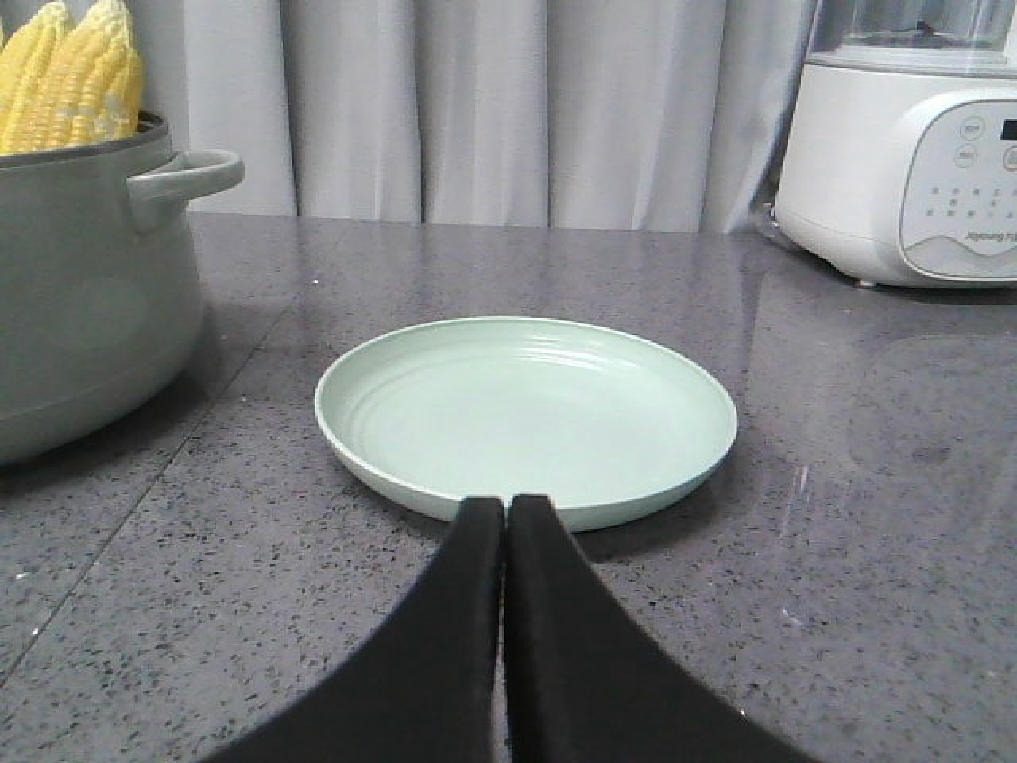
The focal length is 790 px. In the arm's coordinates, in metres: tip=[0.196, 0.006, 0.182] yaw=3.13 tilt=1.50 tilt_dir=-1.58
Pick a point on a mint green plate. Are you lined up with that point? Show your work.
Mint green plate: pixel (591, 417)
Where the gripper would land if it went straight down: below the image
Gap right in the image ≈ 0.053 m
Gap up in the image ≈ 0.253 m
Image right, in the arm's axes = (cos(yaw), sin(yaw)) = (cos(3.13), sin(3.13)) = (-1.000, 0.012)
Image up, in the arm's axes = (-sin(yaw), cos(yaw)) = (-0.012, -1.000)
Move = gap right · image right + gap up · image up = 0.053 · (-1.000, 0.012) + 0.253 · (-0.012, -1.000) = (-0.056, -0.252) m
Target = tip + move = (0.196, 0.006) + (-0.056, -0.252) = (0.140, -0.246) m
Distance to move = √((-0.056)² + (-0.252)²) = 0.258 m
Lined up (within 0.02 m)? 0.258 ≥ 0.02, so no
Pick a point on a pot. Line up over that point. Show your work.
Pot: pixel (100, 293)
Where the gripper would land if it went straight down: below the image
Gap right in the image ≈ -0.167 m
Gap up in the image ≈ 0.221 m
Image right, in the arm's axes = (cos(yaw), sin(yaw)) = (cos(3.13), sin(3.13)) = (-1.000, 0.012)
Image up, in the arm's axes = (-sin(yaw), cos(yaw)) = (-0.012, -1.000)
Move = gap right · image right + gap up · image up = -0.167 · (-1.000, 0.012) + 0.221 · (-0.012, -1.000) = (0.164, -0.223) m
Target = tip + move = (0.196, 0.006) + (0.164, -0.223) = (0.360, -0.217) m
Distance to move = √(0.164² + (-0.223)²) = 0.277 m
Already lined up (within 0.02 m)? 0.277 ≥ 0.02, so no
